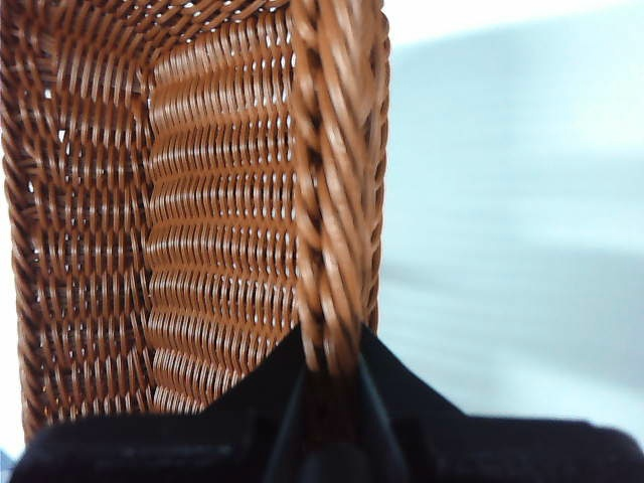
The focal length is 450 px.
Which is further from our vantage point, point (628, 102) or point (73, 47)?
point (628, 102)

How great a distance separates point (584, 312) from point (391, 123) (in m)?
0.186

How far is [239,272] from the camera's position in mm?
204

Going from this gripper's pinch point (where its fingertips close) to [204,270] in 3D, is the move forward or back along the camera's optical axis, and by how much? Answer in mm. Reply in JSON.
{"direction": "forward", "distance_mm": 95}

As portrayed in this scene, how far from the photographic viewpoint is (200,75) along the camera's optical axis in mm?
222

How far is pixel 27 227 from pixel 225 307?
0.104 meters

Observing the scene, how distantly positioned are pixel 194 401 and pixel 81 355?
63 mm

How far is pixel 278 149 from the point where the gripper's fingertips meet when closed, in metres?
0.102

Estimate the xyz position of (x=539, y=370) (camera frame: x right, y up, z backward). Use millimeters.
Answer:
(119, -74, -259)

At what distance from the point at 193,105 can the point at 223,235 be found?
0.069 metres

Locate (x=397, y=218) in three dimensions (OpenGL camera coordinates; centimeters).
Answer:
(4.9, 1.5, -32.7)

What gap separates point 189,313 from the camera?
0.734 feet

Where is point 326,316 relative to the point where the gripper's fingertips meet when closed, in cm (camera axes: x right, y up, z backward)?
(-0.2, 1.2, 2.1)

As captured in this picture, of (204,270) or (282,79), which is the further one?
(204,270)

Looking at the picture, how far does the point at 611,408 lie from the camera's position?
238mm

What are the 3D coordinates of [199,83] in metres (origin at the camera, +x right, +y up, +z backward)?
(-0.064, 0.077, -0.222)

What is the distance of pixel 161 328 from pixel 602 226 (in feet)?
0.823

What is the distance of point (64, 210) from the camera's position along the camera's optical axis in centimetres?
22.7

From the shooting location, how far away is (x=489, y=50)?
0.324 meters

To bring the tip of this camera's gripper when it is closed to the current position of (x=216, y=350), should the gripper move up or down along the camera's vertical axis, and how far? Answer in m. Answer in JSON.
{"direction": "down", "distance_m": 0.022}

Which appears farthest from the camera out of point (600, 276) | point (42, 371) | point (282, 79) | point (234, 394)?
point (600, 276)

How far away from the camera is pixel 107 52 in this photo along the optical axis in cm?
23.2

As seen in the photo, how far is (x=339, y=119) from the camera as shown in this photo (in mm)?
99

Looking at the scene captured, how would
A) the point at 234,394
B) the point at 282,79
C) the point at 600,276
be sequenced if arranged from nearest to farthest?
the point at 234,394, the point at 282,79, the point at 600,276

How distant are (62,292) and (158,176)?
0.243ft

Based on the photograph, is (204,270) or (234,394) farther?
(204,270)

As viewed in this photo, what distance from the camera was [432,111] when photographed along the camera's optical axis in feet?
1.098
